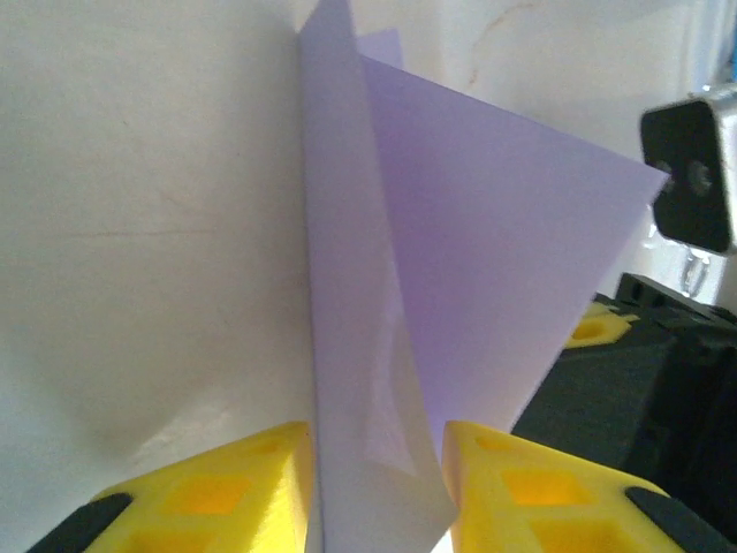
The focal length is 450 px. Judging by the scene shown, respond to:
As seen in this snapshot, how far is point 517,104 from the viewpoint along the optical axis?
15.8cm

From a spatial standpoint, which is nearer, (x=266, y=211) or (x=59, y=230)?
(x=59, y=230)

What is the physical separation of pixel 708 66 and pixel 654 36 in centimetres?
11.0

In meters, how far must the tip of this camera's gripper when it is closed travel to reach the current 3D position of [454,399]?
0.023

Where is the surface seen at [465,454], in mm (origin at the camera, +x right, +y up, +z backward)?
(16, -30, -75)

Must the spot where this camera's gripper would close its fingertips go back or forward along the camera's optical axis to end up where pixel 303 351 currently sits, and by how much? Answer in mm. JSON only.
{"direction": "forward", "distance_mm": 24}

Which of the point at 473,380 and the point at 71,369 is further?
the point at 473,380

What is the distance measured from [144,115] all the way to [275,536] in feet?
0.239

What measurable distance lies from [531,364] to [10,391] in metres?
0.101

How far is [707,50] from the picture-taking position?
0.289 m

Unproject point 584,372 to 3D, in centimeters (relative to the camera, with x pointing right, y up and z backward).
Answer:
(5.3, -2.4, -11.1)

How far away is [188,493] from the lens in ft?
0.222

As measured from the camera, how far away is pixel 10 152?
0.226 ft

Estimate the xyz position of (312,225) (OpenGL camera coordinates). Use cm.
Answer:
(-1.3, 1.2, -10.8)

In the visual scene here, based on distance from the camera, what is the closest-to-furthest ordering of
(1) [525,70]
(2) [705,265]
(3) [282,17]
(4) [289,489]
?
(4) [289,489]
(3) [282,17]
(1) [525,70]
(2) [705,265]

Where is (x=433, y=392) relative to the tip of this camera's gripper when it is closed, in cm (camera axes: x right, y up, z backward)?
(1.3, 0.8, -1.2)

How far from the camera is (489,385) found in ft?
0.340

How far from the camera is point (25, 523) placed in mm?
82

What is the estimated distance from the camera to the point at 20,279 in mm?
73

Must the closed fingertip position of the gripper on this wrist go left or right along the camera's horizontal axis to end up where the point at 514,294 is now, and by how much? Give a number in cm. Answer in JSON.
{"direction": "right", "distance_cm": 3.0}

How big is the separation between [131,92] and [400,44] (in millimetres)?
68

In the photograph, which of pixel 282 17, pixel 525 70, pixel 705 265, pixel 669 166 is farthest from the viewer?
pixel 705 265

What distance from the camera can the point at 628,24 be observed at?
0.665 feet

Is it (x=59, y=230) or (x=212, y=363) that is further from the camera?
(x=212, y=363)

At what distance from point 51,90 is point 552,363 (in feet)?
0.378

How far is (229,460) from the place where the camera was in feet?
0.242
